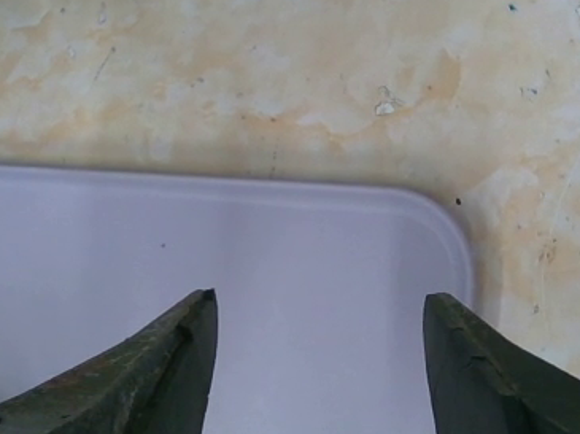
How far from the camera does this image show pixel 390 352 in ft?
0.818

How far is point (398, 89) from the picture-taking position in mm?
255

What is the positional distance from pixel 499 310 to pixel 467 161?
0.196 feet

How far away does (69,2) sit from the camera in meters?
0.324

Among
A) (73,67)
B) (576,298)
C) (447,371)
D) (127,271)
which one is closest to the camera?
(447,371)

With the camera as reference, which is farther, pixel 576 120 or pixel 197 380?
pixel 576 120

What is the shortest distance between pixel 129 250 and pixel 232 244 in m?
0.055

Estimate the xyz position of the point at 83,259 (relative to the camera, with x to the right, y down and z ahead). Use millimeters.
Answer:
(-100, 21, 310)

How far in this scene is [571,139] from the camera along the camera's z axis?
0.228 m

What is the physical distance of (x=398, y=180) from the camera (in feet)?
0.832

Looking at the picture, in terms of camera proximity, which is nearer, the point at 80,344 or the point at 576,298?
the point at 576,298

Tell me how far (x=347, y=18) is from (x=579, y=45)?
0.095 metres

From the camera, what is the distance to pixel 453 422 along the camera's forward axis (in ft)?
0.380

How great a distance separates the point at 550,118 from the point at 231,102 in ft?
0.452

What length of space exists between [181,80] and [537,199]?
16.8 centimetres

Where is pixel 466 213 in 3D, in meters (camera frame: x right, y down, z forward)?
(0.070, -0.001, 0.242)

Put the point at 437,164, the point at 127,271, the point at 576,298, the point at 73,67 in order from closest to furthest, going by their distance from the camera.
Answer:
the point at 576,298
the point at 437,164
the point at 127,271
the point at 73,67

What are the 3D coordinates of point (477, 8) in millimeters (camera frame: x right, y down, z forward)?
(75, -83, 244)

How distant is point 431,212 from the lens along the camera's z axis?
0.243 m

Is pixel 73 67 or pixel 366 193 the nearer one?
pixel 366 193

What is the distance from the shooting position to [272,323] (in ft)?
0.886

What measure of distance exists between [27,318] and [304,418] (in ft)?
0.505

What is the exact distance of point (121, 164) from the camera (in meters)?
0.307
